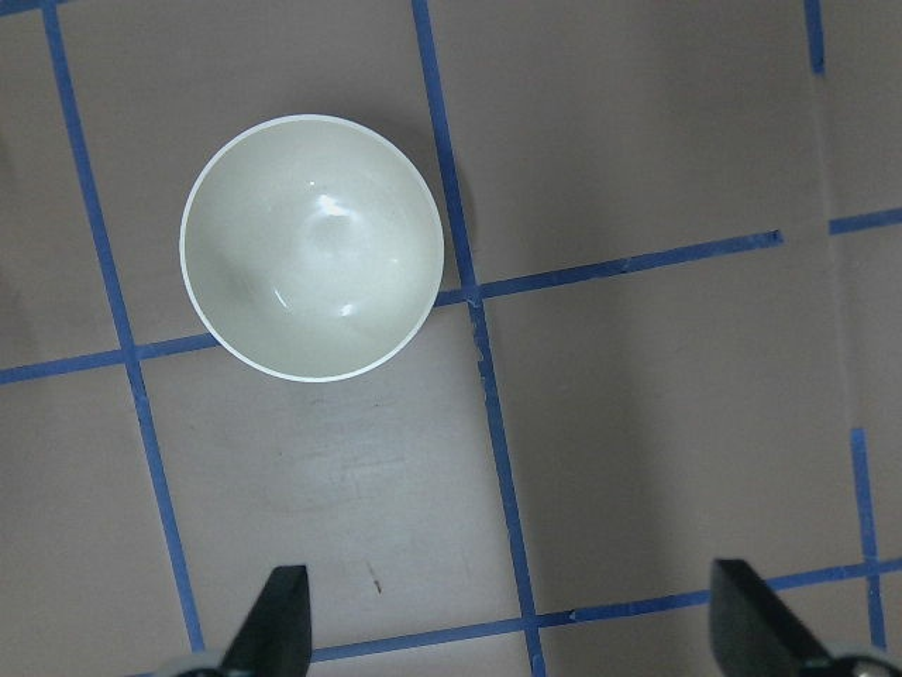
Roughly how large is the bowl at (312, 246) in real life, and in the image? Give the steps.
Real span ≈ 15.0 cm
Opposite edges: (217, 153), (406, 343)
Span in pixels = sqrt((406 - 217)^2 + (343 - 153)^2) = 268 px
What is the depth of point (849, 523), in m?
0.45
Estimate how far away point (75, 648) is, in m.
0.48
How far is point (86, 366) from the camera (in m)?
0.45
